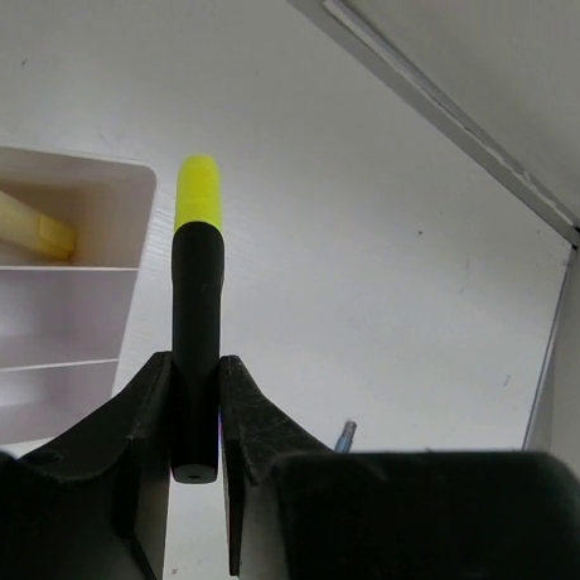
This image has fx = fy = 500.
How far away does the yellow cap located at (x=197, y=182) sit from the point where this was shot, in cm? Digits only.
16.6
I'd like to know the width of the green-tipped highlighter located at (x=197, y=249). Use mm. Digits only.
13
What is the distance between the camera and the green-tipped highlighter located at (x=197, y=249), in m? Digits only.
0.151
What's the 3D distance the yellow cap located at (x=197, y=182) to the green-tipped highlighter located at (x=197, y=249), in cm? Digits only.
2.9
